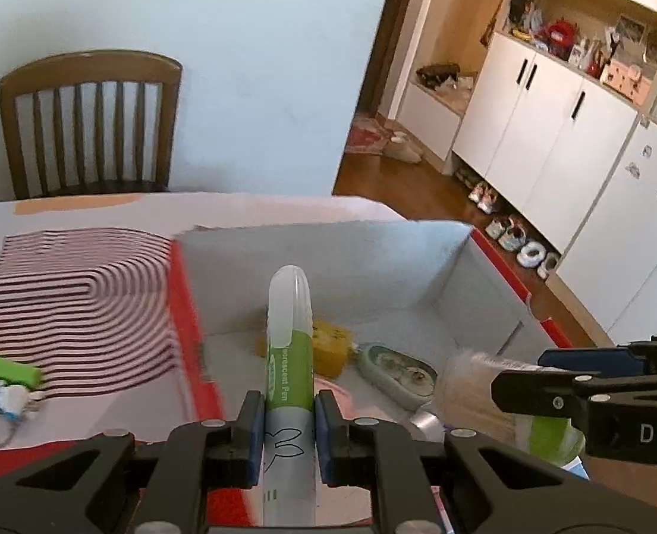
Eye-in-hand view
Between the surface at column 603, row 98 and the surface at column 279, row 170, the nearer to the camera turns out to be the surface at column 279, row 170.
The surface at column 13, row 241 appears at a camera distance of 0.39m.
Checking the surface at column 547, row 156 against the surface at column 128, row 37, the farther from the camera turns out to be the surface at column 547, row 156.
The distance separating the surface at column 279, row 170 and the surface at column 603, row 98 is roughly 1.52m.
